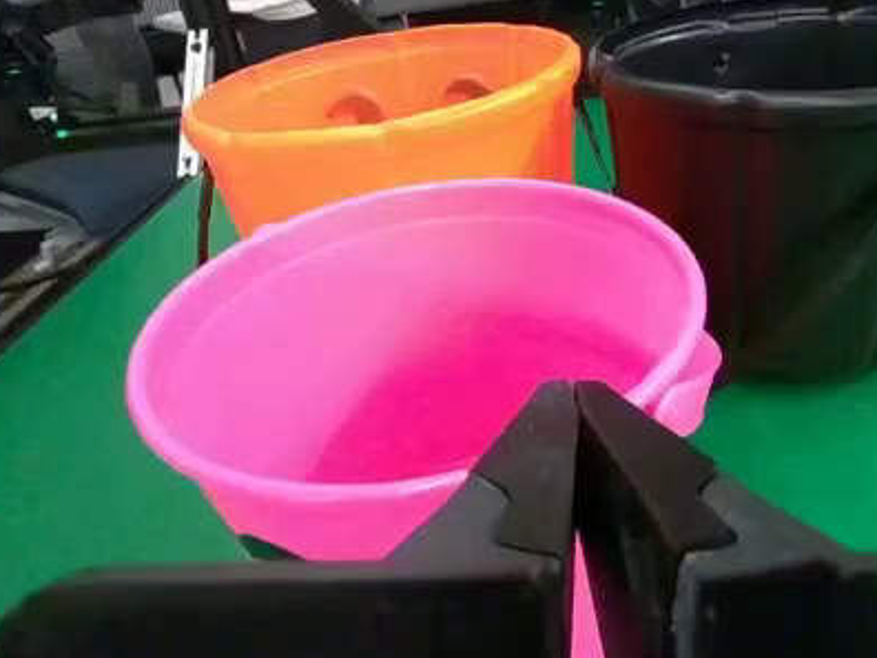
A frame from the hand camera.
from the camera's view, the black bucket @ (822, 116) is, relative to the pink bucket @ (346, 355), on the right.
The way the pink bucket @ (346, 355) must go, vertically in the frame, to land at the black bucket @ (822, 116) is up.
